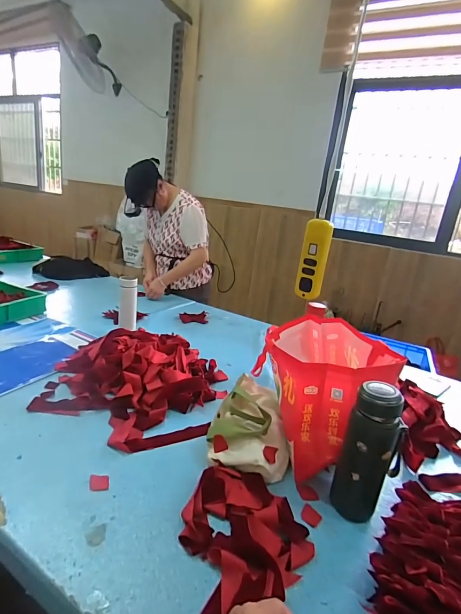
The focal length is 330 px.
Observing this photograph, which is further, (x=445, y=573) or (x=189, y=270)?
(x=189, y=270)

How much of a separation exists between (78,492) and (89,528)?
8.3cm

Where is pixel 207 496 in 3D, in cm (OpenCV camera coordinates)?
(-4.2, 34.7, 61.5)

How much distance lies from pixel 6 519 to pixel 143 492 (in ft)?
0.712

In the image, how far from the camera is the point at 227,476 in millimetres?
655

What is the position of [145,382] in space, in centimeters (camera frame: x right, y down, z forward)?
(-22.6, 20.1, 89.4)

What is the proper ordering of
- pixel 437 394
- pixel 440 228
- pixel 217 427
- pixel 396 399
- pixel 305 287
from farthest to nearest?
pixel 440 228
pixel 437 394
pixel 305 287
pixel 217 427
pixel 396 399

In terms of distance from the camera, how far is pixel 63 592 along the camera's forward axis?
0.454 meters

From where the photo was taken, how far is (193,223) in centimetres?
169.9

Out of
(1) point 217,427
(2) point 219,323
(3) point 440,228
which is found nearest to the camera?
(1) point 217,427

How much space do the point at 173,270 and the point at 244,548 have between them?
144.8cm

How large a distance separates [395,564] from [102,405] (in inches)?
26.70

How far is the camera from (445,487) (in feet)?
2.285

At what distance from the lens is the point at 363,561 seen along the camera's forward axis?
52.8 cm

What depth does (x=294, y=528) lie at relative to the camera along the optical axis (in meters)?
0.566

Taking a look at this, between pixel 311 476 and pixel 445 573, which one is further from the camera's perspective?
pixel 311 476

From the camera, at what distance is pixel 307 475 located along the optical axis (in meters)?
0.658

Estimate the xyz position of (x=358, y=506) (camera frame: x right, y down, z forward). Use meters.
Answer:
(0.227, 0.353, 0.591)

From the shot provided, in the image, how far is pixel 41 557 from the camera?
1.618ft

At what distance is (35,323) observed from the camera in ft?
4.286

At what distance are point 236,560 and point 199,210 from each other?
1.486m

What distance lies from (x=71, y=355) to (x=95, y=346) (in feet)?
0.263

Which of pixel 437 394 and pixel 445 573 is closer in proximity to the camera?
pixel 445 573
